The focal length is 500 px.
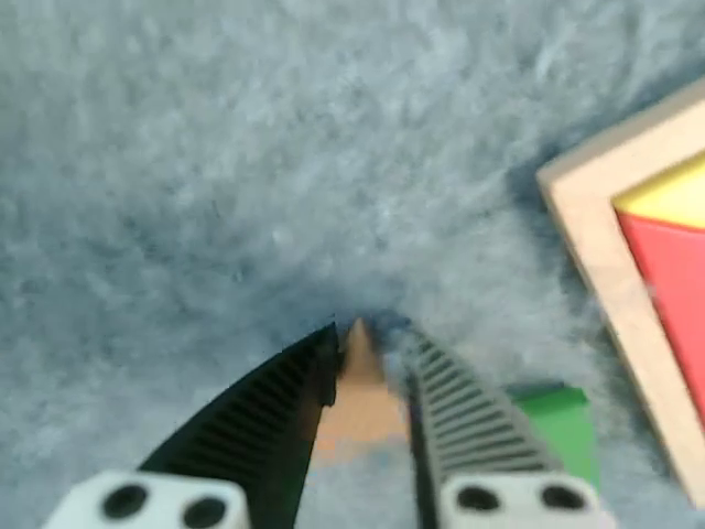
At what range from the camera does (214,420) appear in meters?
0.092

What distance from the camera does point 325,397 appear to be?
0.118 metres

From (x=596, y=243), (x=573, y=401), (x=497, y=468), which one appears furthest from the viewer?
(x=573, y=401)

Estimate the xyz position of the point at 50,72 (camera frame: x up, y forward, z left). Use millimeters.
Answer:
(36, 93, 56)

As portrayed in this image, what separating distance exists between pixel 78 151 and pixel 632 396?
147mm

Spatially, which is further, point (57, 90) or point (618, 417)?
point (618, 417)

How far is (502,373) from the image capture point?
130 mm

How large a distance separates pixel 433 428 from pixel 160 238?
0.070 m

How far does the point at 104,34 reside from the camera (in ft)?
0.295

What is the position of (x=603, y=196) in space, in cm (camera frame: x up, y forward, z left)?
(1.3, 9.7, -4.9)

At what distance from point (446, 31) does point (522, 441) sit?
7.3cm

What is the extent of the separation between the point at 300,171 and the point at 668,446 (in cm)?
12.1

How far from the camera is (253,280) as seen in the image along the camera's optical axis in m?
0.116

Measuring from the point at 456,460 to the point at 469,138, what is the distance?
0.060 meters

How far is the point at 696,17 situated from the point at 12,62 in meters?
0.125

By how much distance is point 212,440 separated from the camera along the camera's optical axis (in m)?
0.089

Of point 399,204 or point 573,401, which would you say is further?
point 573,401

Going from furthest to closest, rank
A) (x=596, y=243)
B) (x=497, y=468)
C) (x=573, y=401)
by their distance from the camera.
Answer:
(x=573, y=401) > (x=596, y=243) > (x=497, y=468)

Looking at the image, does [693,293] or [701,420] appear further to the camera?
[701,420]

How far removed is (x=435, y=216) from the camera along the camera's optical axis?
10.8 cm

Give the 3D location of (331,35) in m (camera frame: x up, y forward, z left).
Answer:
(0.041, 0.090, 0.004)

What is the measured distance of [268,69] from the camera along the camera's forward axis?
9.3cm

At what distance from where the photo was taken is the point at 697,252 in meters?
0.102
